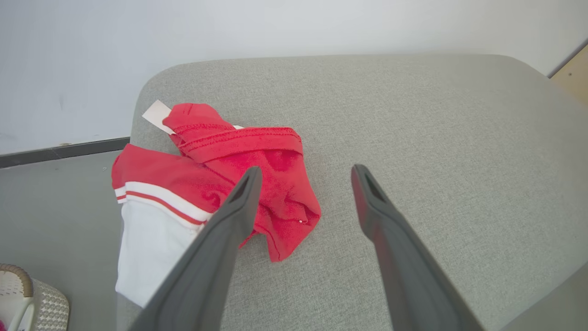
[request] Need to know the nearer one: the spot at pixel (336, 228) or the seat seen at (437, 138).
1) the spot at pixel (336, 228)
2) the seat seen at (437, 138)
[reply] 1
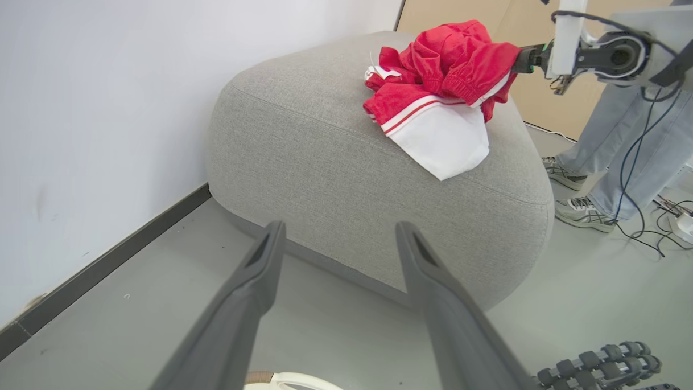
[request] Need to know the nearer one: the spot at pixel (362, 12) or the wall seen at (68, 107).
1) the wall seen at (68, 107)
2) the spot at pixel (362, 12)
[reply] 1
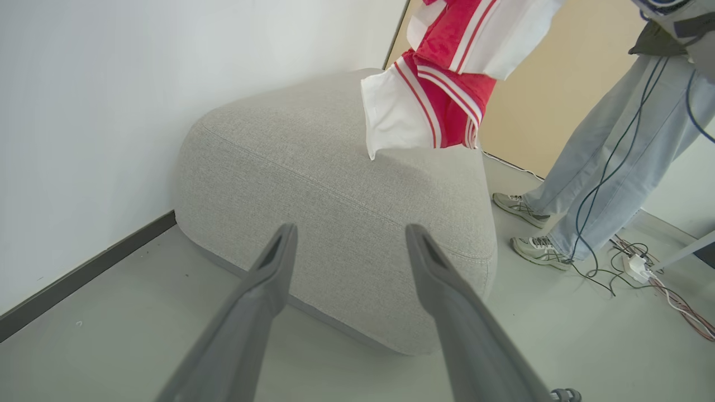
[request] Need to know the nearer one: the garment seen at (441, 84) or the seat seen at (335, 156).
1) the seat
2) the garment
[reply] 2
